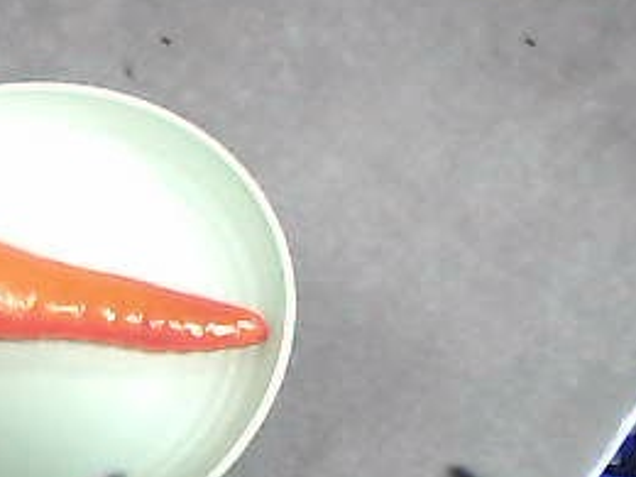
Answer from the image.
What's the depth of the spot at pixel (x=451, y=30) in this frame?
Approximately 20.1 in.
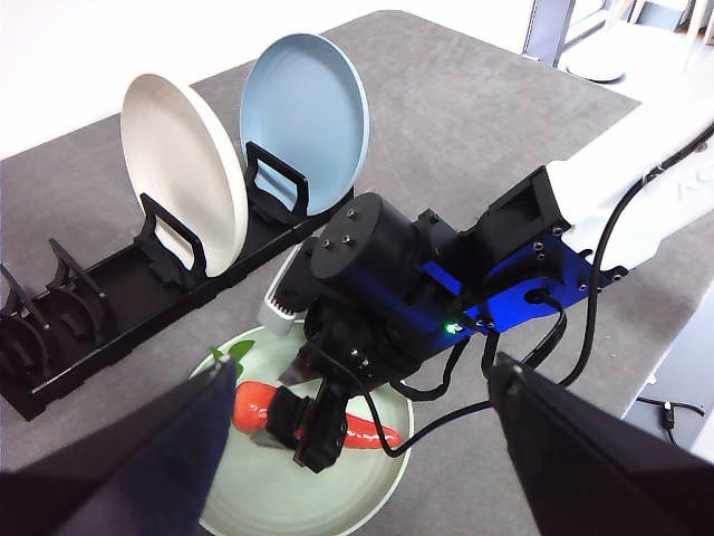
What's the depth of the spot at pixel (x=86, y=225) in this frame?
Approximately 24.4 in.
